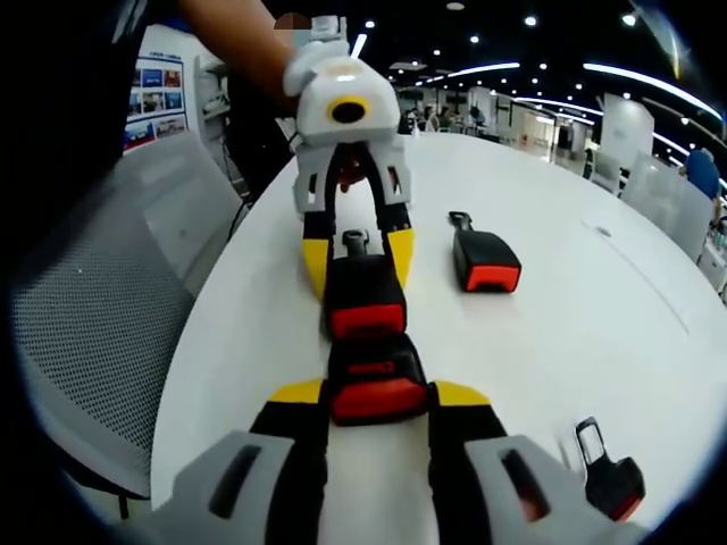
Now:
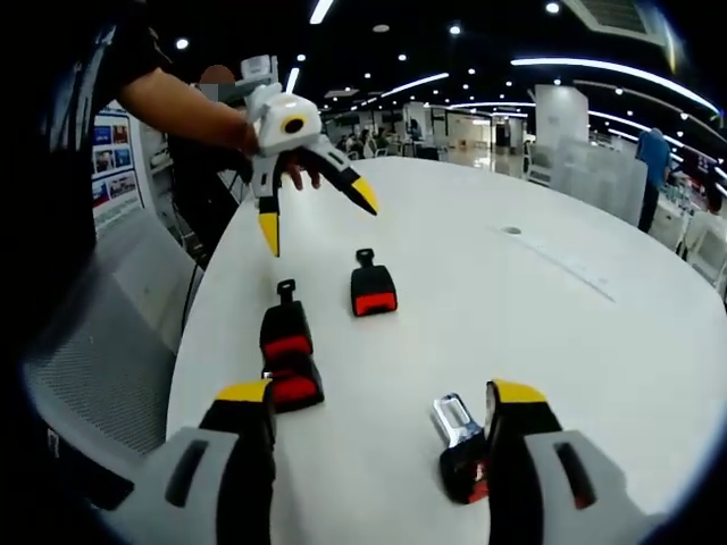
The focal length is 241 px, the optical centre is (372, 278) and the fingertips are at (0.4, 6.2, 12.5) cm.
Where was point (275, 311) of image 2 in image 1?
[344, 265]
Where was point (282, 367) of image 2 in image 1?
[369, 359]
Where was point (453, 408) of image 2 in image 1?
[591, 437]
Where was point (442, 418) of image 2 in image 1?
[579, 448]
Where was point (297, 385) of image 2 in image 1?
[396, 390]
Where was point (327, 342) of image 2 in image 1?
[425, 318]
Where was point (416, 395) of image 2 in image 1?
[548, 414]
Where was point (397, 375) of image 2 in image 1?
[523, 382]
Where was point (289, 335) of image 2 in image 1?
[373, 303]
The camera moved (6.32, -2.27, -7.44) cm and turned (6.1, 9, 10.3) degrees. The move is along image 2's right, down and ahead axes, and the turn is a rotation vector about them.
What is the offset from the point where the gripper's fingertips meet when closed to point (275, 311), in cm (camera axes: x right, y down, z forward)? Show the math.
Match in image 1: (344, 265)
Lens distortion: too large to triangulate
Depth by eye ≈ 24.0 cm
Right of the camera ≈ -10.3 cm
Down from the camera ≈ 3.5 cm
From the fingertips = (right, down, depth) - fingertips = (-10.3, 3.5, 24.0) - (0.4, 6.2, 12.5) = (-10.7, -2.7, 11.5) cm
Is that point where the fingertips would close? no
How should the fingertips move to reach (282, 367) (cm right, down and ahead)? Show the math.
Match in image 1: (369, 359)
Lens distortion: too large to triangulate
Depth by eye ≈ 18.0 cm
Right of the camera ≈ -7.4 cm
Down from the camera ≈ 7.3 cm
From the fingertips = (right, down, depth) - fingertips = (-7.4, 7.3, 18.0) - (0.4, 6.2, 12.5) = (-7.8, 1.1, 5.5) cm
Is that point where the fingertips would close? no
